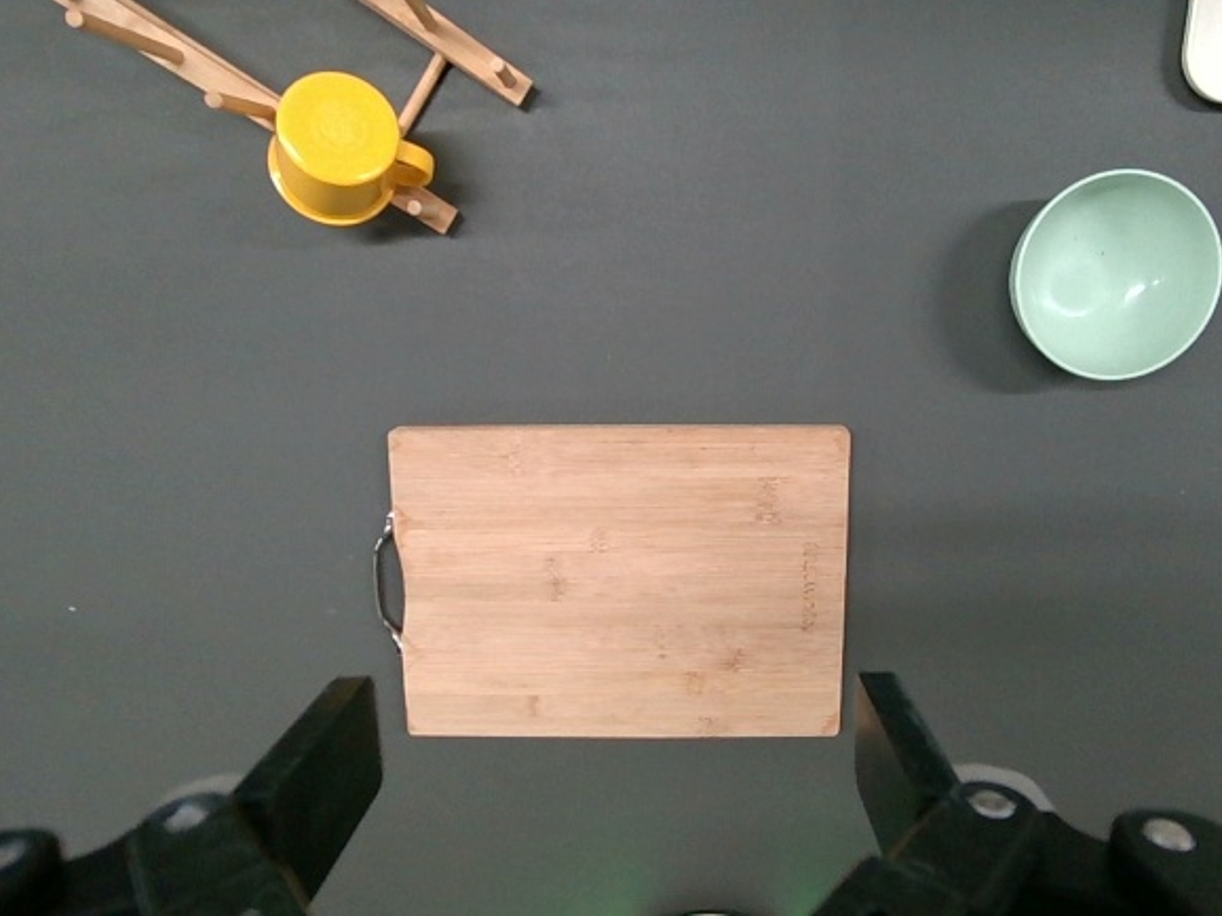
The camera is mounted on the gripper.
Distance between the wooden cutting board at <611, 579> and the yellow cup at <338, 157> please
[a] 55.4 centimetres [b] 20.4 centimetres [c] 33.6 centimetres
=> [c] 33.6 centimetres
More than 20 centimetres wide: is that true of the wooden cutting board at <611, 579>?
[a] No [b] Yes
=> [b] Yes
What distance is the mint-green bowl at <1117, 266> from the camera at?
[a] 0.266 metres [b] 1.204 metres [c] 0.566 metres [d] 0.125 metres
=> [c] 0.566 metres
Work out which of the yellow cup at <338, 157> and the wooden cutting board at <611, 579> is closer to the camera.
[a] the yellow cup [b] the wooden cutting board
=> [a] the yellow cup
